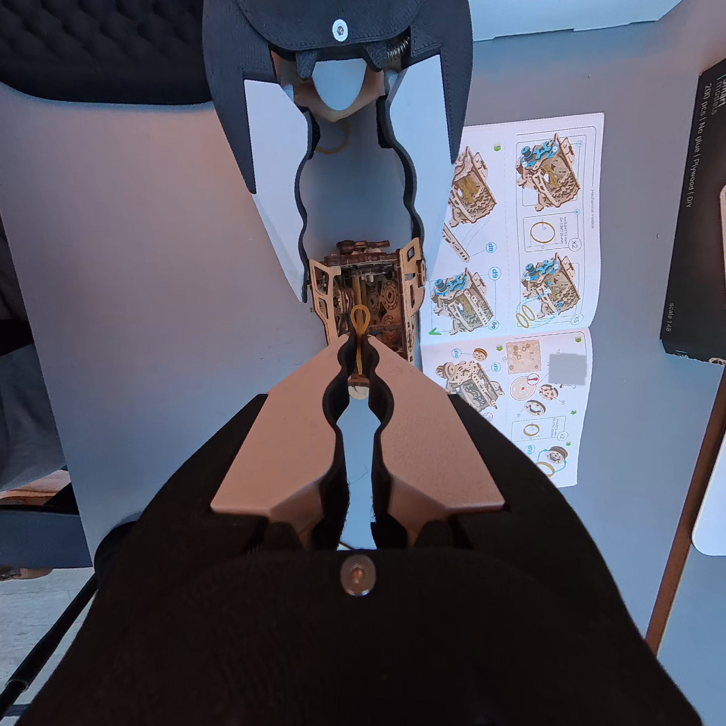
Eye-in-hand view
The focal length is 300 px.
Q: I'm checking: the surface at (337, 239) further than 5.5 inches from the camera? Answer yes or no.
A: Yes
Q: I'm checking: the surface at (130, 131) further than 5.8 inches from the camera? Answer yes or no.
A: Yes
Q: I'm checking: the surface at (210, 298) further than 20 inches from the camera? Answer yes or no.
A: No
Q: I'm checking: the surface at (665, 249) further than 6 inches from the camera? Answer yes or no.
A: Yes
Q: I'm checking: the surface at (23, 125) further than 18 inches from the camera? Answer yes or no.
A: No
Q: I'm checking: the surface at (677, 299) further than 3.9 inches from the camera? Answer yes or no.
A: Yes
